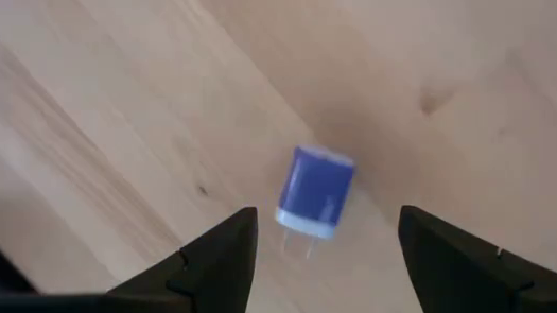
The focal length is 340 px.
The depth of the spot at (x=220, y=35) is 171 millimetres.
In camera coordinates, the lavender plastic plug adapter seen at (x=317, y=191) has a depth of 145 millimetres.
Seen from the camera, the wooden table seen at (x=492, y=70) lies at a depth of 152 millimetres.
